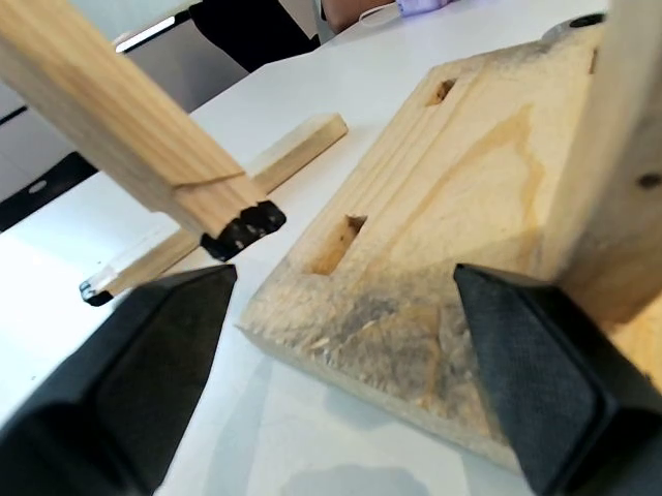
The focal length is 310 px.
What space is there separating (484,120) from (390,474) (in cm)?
15.8

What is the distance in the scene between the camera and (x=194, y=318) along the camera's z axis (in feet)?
0.25

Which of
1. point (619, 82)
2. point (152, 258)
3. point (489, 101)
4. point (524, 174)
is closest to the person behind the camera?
point (619, 82)

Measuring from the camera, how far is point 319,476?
0.331 feet

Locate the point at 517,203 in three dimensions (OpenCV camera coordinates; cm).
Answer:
(6.5, -2.1, 11.2)

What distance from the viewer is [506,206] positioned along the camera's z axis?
113 millimetres

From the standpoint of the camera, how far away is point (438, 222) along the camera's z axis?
0.12m

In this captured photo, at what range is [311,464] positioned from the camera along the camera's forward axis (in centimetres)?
10.4

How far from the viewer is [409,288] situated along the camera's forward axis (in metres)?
0.11

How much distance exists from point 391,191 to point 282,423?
11.0cm

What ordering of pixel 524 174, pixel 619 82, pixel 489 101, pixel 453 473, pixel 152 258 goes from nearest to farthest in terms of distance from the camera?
pixel 619 82 < pixel 453 473 < pixel 524 174 < pixel 489 101 < pixel 152 258

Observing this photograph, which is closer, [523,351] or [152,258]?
[523,351]

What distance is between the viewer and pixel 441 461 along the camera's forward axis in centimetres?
9.1

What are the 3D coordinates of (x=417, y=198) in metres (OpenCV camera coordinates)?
(0.036, -0.028, 0.138)

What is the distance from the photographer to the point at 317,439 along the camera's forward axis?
109mm

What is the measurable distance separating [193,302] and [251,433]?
7.2 cm

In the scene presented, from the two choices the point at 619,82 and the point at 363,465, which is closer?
the point at 619,82

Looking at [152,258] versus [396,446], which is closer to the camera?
[396,446]

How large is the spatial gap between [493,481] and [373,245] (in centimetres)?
8.5

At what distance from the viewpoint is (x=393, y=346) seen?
0.10 m

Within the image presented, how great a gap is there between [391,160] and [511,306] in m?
0.12

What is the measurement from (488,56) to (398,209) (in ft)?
0.45

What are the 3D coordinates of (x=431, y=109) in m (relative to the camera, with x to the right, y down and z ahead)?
(0.056, -0.089, 0.182)
